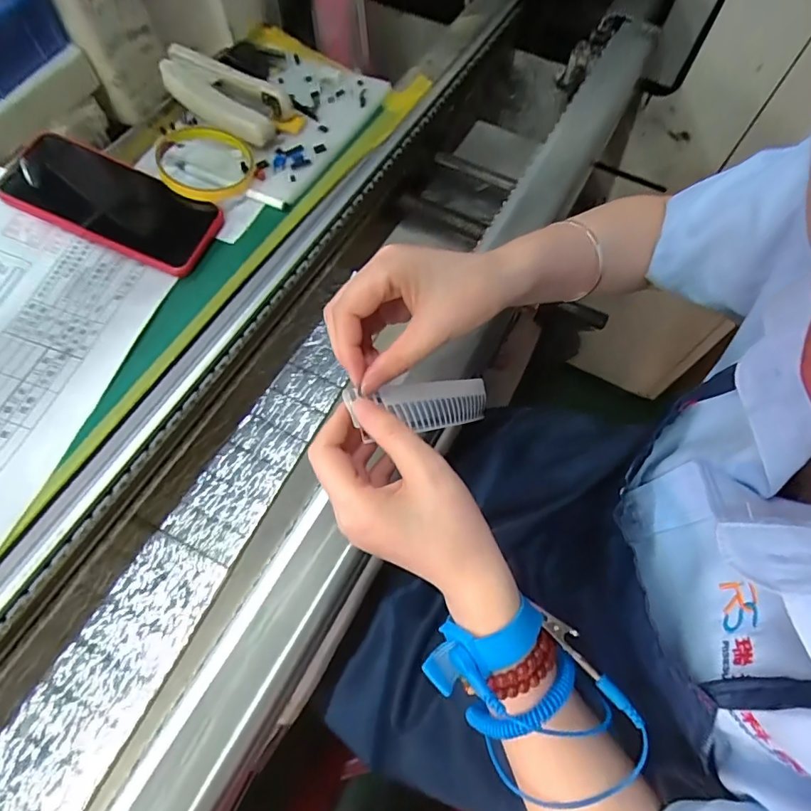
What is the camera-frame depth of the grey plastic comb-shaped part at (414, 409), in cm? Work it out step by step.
Opposite edges: (345, 407), (486, 398)
Physical span parallel to the image plane ≈ 9.4 cm
Span in the image = √((486 - 345)² + (407 - 398)²) = 141 px
Focal length ≈ 490 px
Depth = focal length × physical span / span in the image = 490 × 9.4 / 141 = 32.7 cm
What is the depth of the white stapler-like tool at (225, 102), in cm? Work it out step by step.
Opposite edges: (161, 60), (286, 119)
Physical span parallel to the image plane ≈ 12.6 cm
Span in the image = √((286 - 161)² + (119 - 60)²) = 138 px
Depth = focal length × physical span / span in the image = 490 × 12.6 / 138 = 44.7 cm
